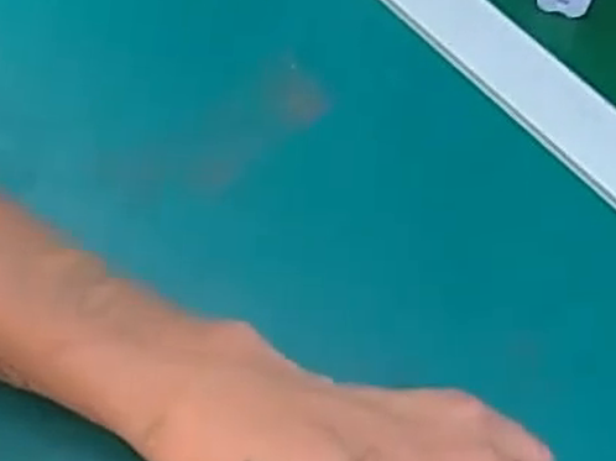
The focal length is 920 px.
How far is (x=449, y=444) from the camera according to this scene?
0.310 m

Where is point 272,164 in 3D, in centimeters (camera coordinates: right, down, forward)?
(-1.6, -3.2, 43.9)

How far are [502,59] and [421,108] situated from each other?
0.057 m

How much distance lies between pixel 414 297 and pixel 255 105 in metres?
0.122

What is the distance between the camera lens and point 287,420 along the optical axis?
30.1 cm

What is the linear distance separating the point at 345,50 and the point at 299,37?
2.7 cm

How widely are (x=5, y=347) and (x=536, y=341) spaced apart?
0.234 metres

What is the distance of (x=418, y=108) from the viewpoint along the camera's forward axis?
44.1 cm

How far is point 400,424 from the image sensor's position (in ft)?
1.024

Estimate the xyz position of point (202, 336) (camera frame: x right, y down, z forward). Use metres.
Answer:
(-0.035, 0.035, 0.314)

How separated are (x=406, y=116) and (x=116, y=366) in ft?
0.648

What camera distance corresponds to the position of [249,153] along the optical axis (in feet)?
1.451

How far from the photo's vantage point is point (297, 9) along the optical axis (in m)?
0.479

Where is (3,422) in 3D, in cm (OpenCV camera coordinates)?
(-12.7, 7.9, 40.3)

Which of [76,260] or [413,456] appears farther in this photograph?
[76,260]

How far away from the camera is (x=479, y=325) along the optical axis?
43.2cm

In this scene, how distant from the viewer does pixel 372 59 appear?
0.454m

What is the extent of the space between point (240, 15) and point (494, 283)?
0.643 ft

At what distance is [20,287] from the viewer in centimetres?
33.1
